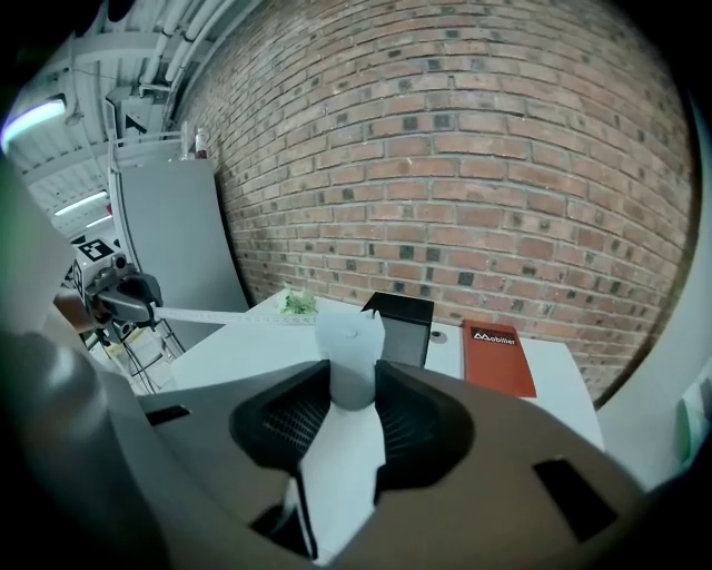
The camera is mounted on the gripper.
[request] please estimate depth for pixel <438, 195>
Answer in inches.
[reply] It's about 15.0 in away.
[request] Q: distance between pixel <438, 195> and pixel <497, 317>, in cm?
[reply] That's roughly 40.4 cm.
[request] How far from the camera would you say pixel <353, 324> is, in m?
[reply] Maybe 0.128 m.
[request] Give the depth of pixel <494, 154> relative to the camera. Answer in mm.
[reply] 273 mm.
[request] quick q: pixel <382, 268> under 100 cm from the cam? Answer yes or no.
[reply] Yes.
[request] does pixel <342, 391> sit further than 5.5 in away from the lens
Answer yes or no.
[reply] No.
